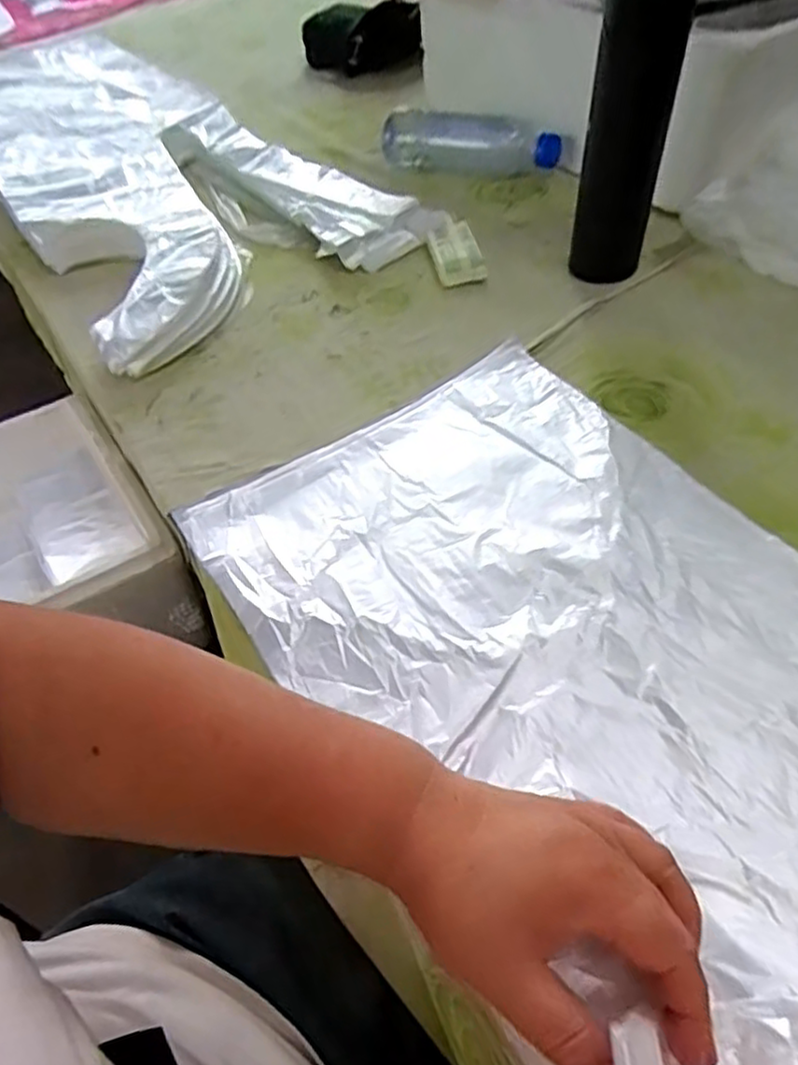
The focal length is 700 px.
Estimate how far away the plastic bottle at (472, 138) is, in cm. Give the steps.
Edges: (382, 135), (564, 150)
Physical size ≈ 21.5 cm
Apparent size = √((564 − 382)² + (150 − 135)²) = 183 px
Depth = focal length × physical size / apparent size = 700 × 21.5 / 183 = 82.2 cm
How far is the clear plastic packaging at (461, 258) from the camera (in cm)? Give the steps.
Edges: (446, 219), (470, 284)
Physical size ≈ 7.0 cm
Apparent size = √((470 − 446)² + (284 − 219)²) = 69 px
Depth = focal length × physical size / apparent size = 700 × 7.0 / 69 = 71.0 cm
